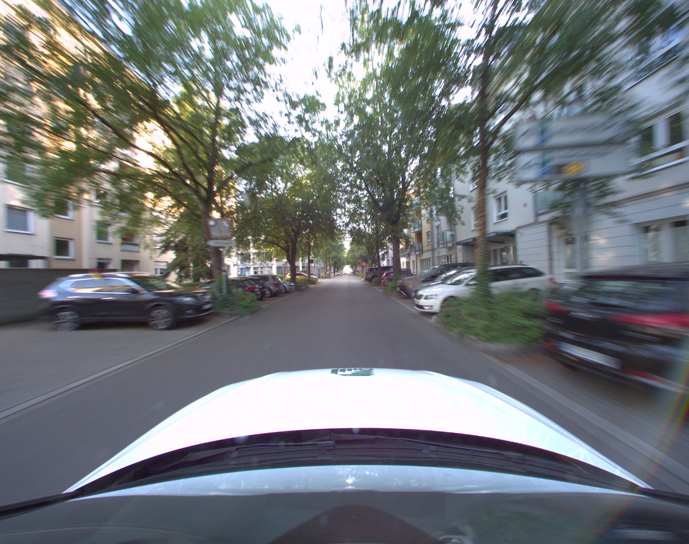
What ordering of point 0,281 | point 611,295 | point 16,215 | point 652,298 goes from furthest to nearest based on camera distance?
point 16,215 → point 0,281 → point 611,295 → point 652,298

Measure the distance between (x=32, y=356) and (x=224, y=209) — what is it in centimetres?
922

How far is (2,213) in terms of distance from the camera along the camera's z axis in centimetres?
1496

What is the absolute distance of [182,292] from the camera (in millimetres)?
8198

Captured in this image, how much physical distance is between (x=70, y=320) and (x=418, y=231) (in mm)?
30813

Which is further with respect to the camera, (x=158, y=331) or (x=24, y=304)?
(x=24, y=304)

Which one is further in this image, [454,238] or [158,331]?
[454,238]

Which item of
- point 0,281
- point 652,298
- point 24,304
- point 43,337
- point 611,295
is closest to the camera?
point 652,298

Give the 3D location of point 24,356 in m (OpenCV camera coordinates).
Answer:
(-6.41, 1.67, 5.38)

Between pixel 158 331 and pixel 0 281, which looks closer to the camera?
pixel 158 331

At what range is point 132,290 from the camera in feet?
25.4

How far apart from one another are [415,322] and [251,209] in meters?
9.89

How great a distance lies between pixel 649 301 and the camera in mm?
2560

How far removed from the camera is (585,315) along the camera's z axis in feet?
9.93

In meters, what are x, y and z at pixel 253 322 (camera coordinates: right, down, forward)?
(-2.97, 1.63, 8.67)

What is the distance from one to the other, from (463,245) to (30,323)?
23.0 m

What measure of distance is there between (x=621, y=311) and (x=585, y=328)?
1.34 feet

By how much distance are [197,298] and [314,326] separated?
4054 millimetres

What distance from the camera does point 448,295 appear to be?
27.3 feet

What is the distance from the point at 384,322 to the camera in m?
7.72

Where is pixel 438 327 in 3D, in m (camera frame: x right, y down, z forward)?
(2.52, 1.47, 7.00)

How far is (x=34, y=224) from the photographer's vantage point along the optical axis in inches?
650

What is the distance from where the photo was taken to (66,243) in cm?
1967
